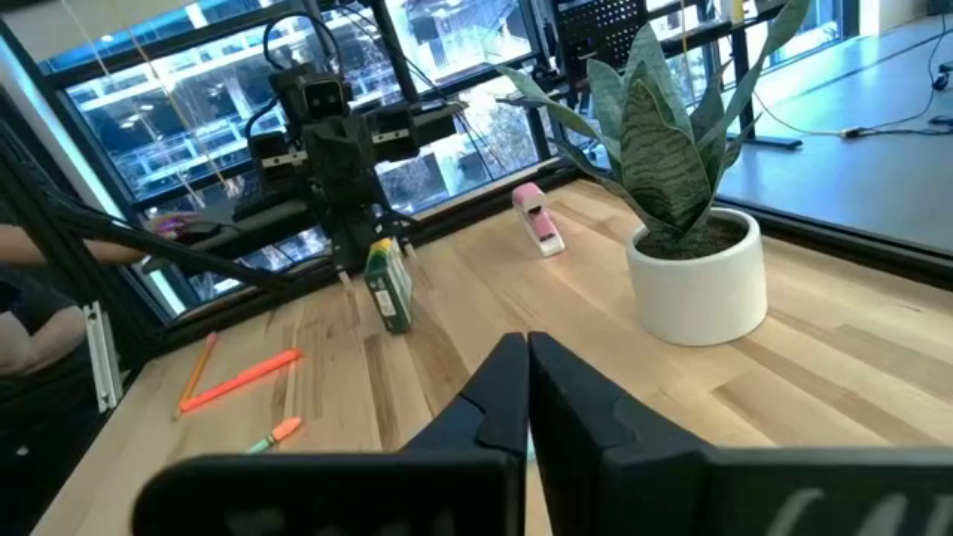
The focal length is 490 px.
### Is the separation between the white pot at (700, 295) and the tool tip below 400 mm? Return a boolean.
true

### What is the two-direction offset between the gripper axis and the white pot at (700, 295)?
right by 141 mm, then down by 81 mm

